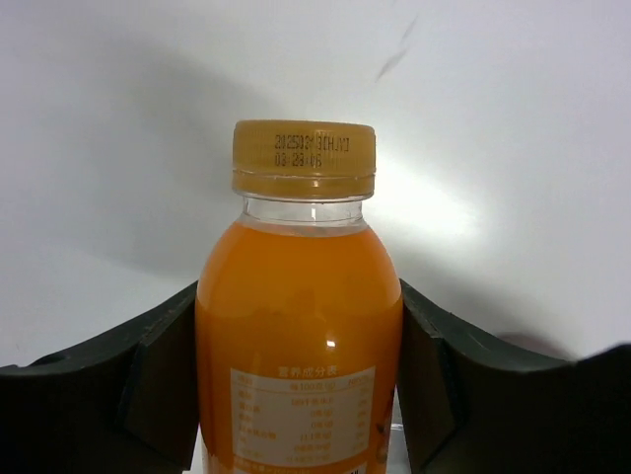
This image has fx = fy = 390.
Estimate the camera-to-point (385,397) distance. About 0.107 m.
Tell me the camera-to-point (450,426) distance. I'd estimate 0.078 m.
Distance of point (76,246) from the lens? That's 0.239 m.
